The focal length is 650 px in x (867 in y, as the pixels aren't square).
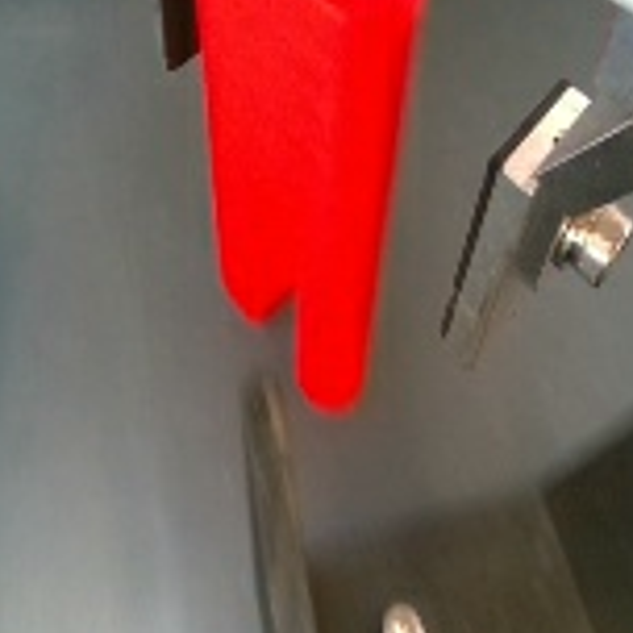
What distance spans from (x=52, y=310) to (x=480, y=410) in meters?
0.132

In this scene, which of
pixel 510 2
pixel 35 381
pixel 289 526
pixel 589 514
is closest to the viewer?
pixel 289 526

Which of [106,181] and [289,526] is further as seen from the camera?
[106,181]

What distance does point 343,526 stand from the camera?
175 mm

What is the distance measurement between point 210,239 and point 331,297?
7.6 centimetres

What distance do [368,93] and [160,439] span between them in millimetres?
103

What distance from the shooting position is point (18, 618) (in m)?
0.160

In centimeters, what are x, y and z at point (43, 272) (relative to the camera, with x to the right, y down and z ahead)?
(-8.8, -1.1, 20.6)

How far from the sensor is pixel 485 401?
0.634 ft

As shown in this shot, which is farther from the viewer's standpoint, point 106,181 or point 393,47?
point 106,181

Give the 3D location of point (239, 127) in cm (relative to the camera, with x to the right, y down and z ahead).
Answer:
(-1.8, -3.2, 14.7)

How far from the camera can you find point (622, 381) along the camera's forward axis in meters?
0.199

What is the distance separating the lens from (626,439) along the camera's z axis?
161 mm

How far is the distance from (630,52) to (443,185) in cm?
13.7

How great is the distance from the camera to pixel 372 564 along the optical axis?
0.538 ft

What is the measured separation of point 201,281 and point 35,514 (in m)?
0.072

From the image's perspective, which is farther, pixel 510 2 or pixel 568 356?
pixel 510 2

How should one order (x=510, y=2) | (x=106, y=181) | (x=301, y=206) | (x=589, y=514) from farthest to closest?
(x=510, y=2) → (x=106, y=181) → (x=589, y=514) → (x=301, y=206)

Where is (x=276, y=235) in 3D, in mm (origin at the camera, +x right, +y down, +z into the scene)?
(-10, -15, 157)

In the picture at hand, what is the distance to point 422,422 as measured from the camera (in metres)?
0.190

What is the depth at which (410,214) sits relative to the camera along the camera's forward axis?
0.732 ft

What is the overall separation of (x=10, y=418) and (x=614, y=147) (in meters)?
0.162

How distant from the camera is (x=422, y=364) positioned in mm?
198
